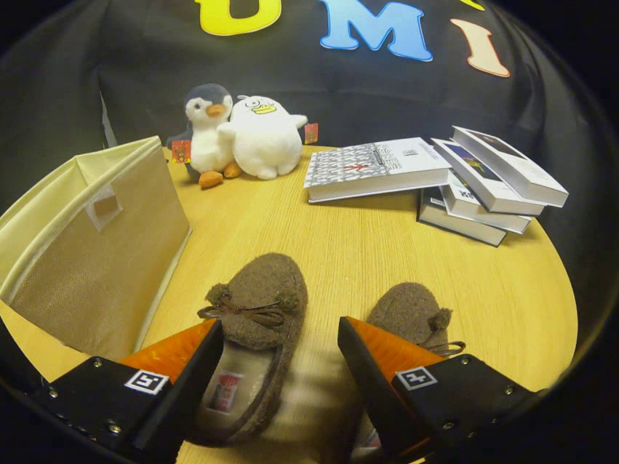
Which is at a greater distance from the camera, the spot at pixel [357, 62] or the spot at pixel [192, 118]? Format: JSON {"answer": "spot at pixel [357, 62]"}
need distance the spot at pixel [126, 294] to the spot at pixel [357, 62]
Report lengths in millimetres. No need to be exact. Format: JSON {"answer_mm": 828}
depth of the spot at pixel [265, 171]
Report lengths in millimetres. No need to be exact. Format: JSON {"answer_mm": 450}
